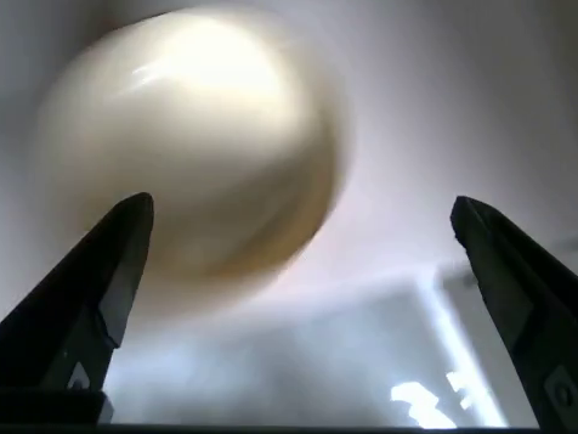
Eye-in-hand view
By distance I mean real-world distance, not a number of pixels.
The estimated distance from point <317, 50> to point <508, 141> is 11.3cm.
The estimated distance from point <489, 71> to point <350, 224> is 11.1cm.
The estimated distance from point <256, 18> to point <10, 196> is 17.2cm.
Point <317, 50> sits 22.4cm from the camera.
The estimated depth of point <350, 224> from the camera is 21.3cm.
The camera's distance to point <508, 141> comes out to 21.2cm.
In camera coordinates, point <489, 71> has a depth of 21.6cm.
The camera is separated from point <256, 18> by 22.2cm.
